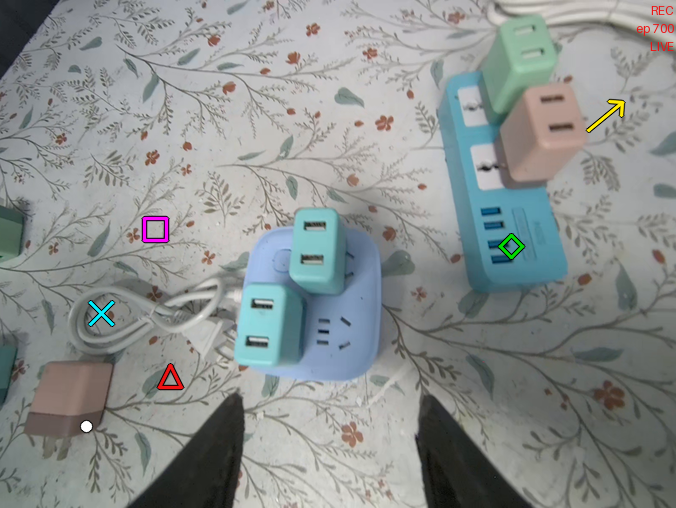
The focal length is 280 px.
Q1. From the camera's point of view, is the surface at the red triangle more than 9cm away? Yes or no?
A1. yes

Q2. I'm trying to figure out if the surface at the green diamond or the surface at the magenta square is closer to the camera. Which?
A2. The nearer one is the surface at the green diamond.

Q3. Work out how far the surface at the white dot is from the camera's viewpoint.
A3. 20.8cm or so.

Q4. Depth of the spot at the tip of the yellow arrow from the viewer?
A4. It's 23.4cm away.

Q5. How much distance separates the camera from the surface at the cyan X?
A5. The camera is 24.6cm from the surface at the cyan X.

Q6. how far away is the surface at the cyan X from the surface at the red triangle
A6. Around 9.0cm, point to point.

